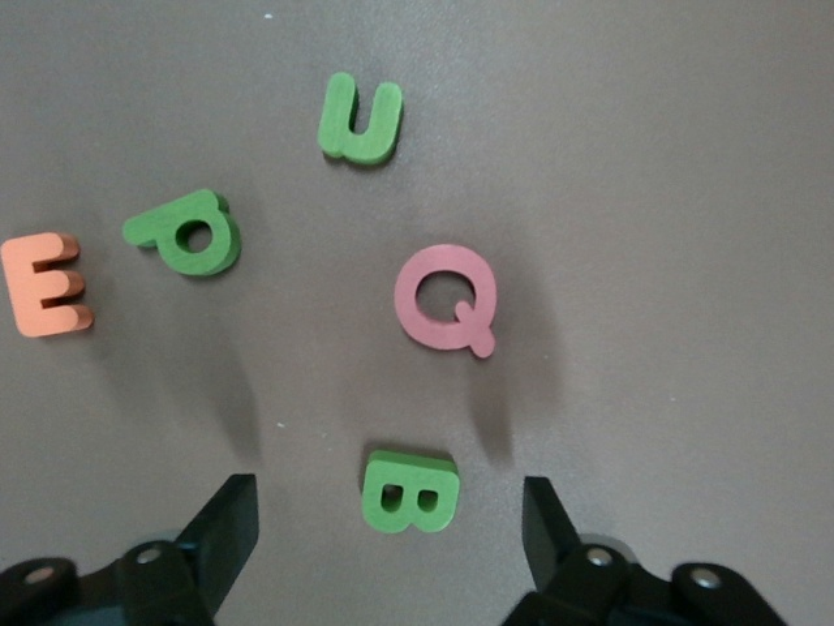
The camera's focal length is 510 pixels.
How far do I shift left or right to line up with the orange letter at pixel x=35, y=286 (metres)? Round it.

left by 0.11 m

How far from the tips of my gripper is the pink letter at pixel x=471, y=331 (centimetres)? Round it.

~6 cm

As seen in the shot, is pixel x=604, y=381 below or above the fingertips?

above

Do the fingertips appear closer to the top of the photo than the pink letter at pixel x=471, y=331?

no

